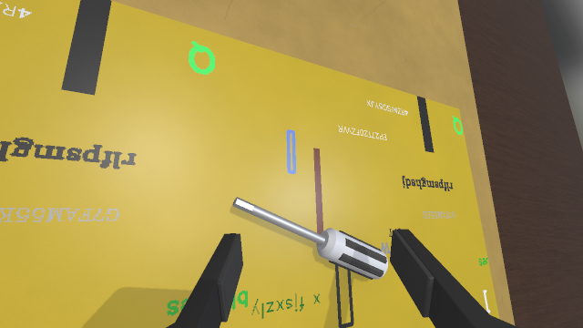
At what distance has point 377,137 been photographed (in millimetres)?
202

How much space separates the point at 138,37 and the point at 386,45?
204 millimetres

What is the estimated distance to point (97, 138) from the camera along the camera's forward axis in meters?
0.117

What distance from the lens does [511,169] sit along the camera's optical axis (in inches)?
86.83

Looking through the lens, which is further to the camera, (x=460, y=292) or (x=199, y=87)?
(x=199, y=87)

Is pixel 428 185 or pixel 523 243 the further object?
pixel 523 243

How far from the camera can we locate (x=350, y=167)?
182mm

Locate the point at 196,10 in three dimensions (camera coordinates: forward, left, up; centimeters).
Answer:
(15.5, 5.8, 9.4)

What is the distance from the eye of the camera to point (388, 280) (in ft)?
0.576

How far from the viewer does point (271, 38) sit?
0.177 metres

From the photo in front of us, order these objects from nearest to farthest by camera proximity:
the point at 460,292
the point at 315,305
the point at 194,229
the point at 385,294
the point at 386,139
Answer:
1. the point at 460,292
2. the point at 194,229
3. the point at 315,305
4. the point at 385,294
5. the point at 386,139

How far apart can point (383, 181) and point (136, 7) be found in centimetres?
19.3

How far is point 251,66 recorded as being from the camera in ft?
0.536

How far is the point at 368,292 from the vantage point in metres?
0.166

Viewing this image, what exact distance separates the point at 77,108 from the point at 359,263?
0.163 metres

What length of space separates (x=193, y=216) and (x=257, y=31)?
128 millimetres

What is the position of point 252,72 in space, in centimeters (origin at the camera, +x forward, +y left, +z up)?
(16.3, 2.5, 5.9)

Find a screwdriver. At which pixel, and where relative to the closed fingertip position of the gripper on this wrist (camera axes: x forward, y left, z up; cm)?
(330, 243), offset (2.0, -1.0, -0.4)
